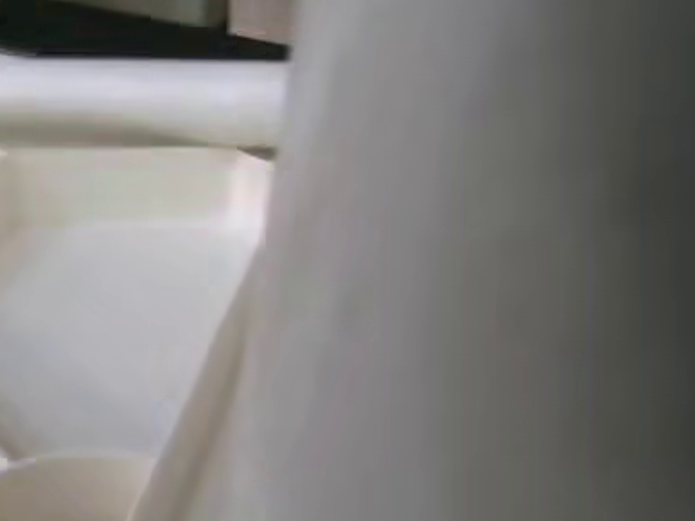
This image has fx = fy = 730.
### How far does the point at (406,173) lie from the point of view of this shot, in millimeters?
53 millimeters or so.

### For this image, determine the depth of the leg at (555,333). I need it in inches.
Its depth is about 1.8 inches.

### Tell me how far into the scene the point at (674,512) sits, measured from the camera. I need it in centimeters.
6.5 centimeters from the camera.

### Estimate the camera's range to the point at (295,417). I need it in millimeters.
I'd estimate 90 millimeters.

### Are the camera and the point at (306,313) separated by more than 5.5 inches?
No

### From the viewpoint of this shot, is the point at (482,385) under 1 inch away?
No

